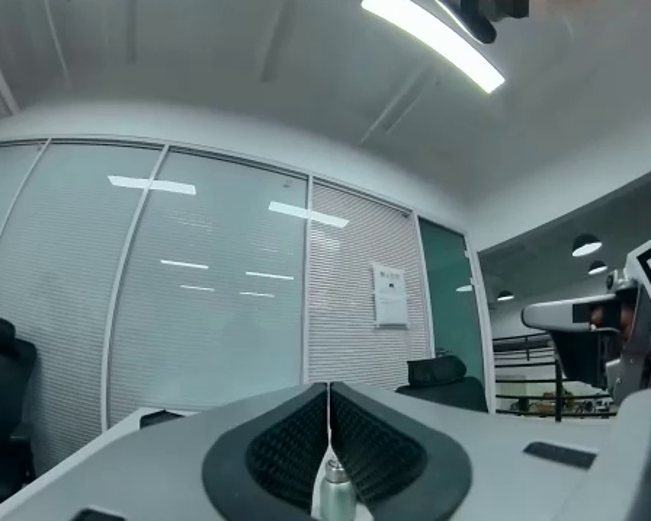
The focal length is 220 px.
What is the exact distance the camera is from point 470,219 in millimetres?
2489

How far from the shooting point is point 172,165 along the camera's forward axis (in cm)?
124.4

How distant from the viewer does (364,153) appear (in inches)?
81.56

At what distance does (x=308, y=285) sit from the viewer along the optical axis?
1347 mm

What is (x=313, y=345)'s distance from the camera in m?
1.231

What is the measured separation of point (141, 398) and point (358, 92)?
3.096 m

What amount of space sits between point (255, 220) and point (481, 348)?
245.1cm

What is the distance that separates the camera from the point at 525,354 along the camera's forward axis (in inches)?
69.48

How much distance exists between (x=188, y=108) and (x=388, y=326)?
232.3 centimetres

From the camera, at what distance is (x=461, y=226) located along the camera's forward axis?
2.389 meters

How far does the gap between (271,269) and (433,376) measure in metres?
1.077

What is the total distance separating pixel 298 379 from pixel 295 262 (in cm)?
70.3

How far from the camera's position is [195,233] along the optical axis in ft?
3.848

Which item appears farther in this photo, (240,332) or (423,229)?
(423,229)

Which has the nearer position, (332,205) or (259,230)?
(259,230)

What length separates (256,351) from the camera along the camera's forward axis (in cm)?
109.2

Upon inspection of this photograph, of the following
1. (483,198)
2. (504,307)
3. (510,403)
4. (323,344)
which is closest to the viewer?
(323,344)

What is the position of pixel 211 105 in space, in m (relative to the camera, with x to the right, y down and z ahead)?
(-0.948, -1.319, 1.539)

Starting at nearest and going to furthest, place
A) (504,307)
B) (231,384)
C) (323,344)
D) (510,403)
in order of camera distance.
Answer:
(231,384) < (323,344) < (510,403) < (504,307)

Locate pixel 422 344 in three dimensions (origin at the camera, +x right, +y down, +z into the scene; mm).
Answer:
(761, 648, 1560)

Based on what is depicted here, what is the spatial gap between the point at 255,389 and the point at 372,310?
2.978 ft

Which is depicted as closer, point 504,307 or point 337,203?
point 337,203

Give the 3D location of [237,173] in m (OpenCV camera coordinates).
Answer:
(-0.605, -0.607, 1.427)
